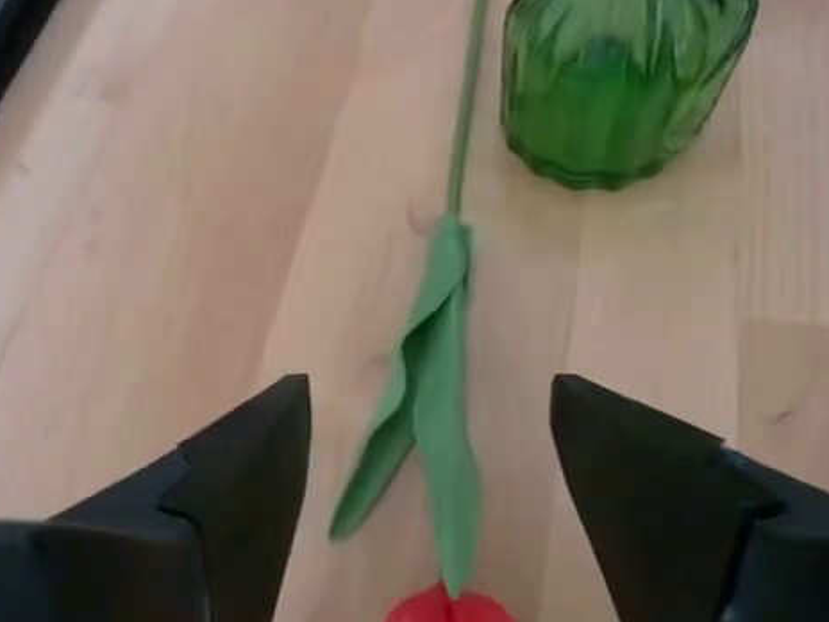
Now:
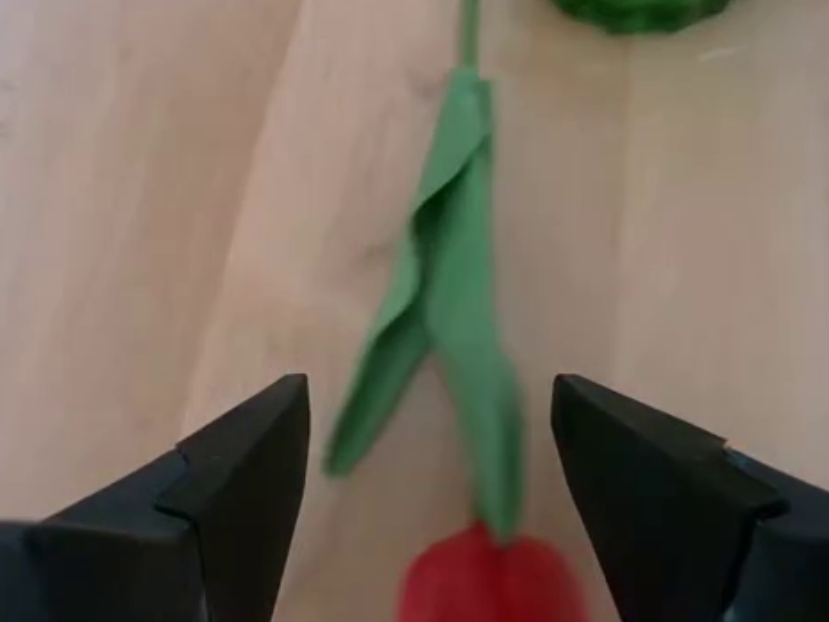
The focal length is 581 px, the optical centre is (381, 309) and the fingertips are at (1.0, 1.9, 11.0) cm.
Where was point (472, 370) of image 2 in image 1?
[444, 462]
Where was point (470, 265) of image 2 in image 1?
[447, 379]
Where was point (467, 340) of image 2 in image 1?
[442, 439]
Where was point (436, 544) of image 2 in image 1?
[409, 598]
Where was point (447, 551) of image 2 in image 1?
[417, 604]
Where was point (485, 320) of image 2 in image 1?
[457, 424]
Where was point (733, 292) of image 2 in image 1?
[658, 402]
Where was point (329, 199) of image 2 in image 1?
[343, 315]
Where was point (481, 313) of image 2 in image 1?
[455, 418]
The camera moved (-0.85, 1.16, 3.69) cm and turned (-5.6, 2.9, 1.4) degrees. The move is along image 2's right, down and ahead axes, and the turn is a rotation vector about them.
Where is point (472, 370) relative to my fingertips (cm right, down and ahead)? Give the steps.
In image 1: (444, 462)
Lens distortion: small
Corrected for the turn = (444, 462) rotated by (5.6, -2.9, -1.4) degrees = (416, 401)
Parallax in x = 416 - 472 = -56 px
Pixels from centre = 416 - 381 = 35 px
Depth = (focal length * move right - pixels from centre * move ahead) / parallax = (581 * (-0.85) - 35 * 3.69) / (-56) = (-493.85 - 129.15) / (-56) = -623 / (-56) = 11.1 cm
Right of the camera = (x - centre x) * depth / focal length = (472 - 381) * 11.1 / 581 = 1.7 cm
Down from the camera = (y - centre y) * depth / focal length = (370 - 309) * 11.1 / 581 = 1.2 cm
From the fingertips = (right, down, depth) - fingertips = (1.7, 1.2, 11.1) - (1.0, 1.9, 11.0) = (0.7, -0.7, 0.1) cm
Would the fingertips close on that exact spot? yes
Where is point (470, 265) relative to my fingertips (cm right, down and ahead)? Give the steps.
In image 1: (447, 379)
Lens distortion: small
Corrected for the turn = (447, 379) rotated by (5.6, -2.9, -1.4) degrees = (418, 320)
Parallax in y = 320 - 265 = 55 px
Pixels from centre = 320 - 309 = 11 px
Depth = (focal length * move down - pixels from centre * move ahead) / parallax = (581 * 1.16 - 11 * 3.69) / 55 = (673.96 - 40.59) / 55 = 633.37 / 55 = 11.5 cm
Right of the camera = (x - centre x) * depth / focal length = (470 - 381) * 11.5 / 581 = 1.8 cm
Down from the camera = (y - centre y) * depth / focal length = (265 - 309) * 11.5 / 581 = -0.9 cm
From the fingertips = (right, down, depth) - fingertips = (1.8, -0.9, 11.5) - (1.0, 1.9, 11.0) = (0.8, -2.8, 0.5) cm
Would the fingertips close on that exact spot? no
